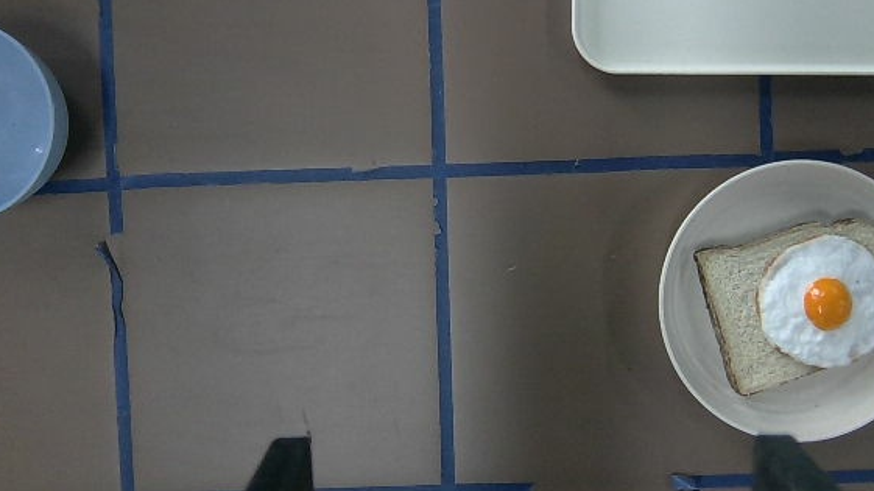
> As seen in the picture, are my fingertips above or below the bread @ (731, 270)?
below
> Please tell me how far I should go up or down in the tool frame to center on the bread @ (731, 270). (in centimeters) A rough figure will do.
down 3 cm
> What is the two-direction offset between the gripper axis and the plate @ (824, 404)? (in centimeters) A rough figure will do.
right 24 cm, then down 13 cm
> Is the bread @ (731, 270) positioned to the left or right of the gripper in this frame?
right
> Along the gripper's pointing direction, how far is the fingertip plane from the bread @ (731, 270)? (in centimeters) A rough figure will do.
~35 cm
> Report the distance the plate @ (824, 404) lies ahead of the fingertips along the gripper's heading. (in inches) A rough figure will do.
~14 in
